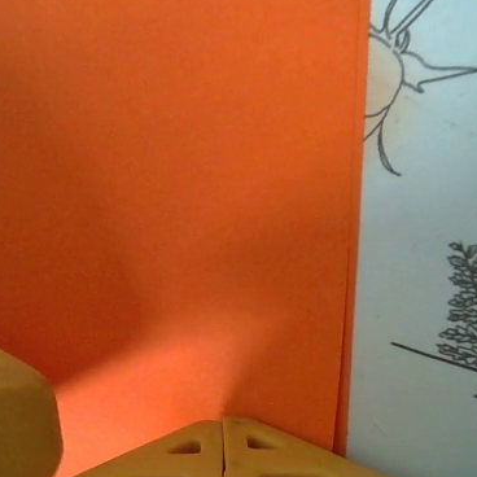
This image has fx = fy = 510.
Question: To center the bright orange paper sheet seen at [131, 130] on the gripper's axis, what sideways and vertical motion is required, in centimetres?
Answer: 1.7 cm to the left, 5.2 cm up

